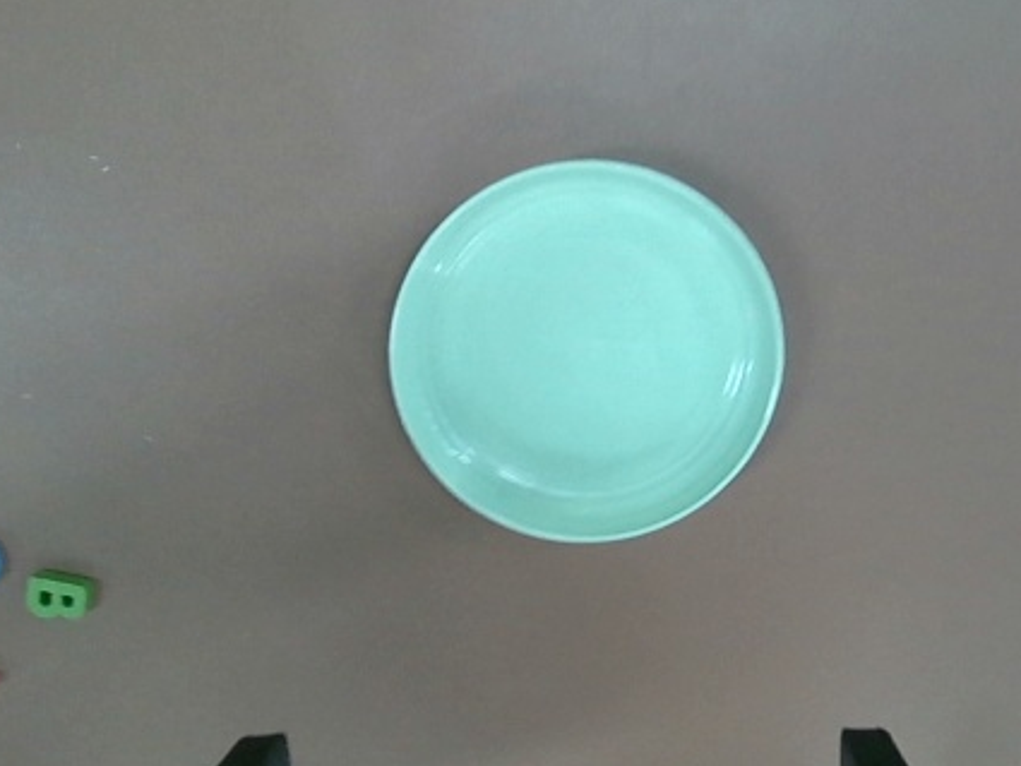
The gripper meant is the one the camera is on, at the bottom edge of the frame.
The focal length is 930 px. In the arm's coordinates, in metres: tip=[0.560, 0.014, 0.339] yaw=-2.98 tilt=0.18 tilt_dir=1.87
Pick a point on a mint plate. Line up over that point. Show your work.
Mint plate: at (587, 349)
Spot straight below the gripper: (583, 337)
Error right in the picture ~ 0.002 m
Error up in the picture ~ -0.006 m
Picture right, in the arm's axes = (cos(yaw), sin(yaw)) = (cos(-2.98), sin(-2.98)) = (-0.987, -0.161)
Picture up, in the arm's axes = (-sin(yaw), cos(yaw)) = (0.161, -0.987)
Move = error right * picture right + error up * picture up = 0.002 * (-0.987, -0.161) + (-0.006) * (0.161, -0.987) = (-0.003, 0.006) m
New position = tip + move = (0.560, 0.014) + (-0.003, 0.006) = (0.557, 0.020) m
Distance to move = sqrt((-0.003)**2 + 0.006**2) = 0.007 m
Lined up before moving (within 0.02 m)? 0.007 < 0.02, so yes
